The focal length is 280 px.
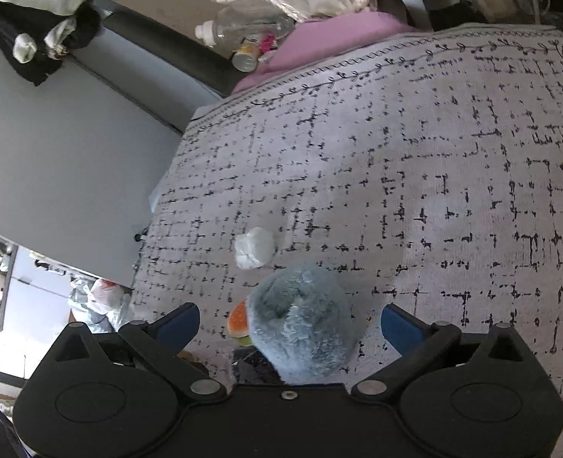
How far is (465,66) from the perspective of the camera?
0.222 m

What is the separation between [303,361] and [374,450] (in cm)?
14.6

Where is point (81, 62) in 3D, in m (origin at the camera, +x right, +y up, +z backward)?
(-1.017, 0.850, -0.977)

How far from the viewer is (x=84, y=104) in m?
1.055

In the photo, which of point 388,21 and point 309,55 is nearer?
point 388,21

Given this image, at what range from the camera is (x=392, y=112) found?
26.7cm

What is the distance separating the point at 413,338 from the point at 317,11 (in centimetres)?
57.0

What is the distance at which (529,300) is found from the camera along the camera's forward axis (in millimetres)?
137

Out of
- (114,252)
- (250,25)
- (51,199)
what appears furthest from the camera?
(114,252)

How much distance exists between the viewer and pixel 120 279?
49.50 inches

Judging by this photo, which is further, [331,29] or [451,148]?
[331,29]

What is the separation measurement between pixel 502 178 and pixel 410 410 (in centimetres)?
21.8

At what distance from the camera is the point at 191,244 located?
1.343 ft

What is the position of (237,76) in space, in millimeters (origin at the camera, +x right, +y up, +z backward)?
(-107, 367, -607)

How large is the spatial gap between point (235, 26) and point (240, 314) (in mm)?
607

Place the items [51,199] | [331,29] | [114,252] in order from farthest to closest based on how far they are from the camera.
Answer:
[114,252], [51,199], [331,29]

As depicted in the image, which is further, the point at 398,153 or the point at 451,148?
the point at 398,153

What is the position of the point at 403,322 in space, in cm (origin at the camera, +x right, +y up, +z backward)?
(4.7, -3.6, -9.8)

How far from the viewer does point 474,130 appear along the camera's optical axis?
0.206m

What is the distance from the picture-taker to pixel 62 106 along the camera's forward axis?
96.0 centimetres

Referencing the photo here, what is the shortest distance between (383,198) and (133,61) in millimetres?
1301

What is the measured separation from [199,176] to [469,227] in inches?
15.69

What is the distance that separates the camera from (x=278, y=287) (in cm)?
20.9
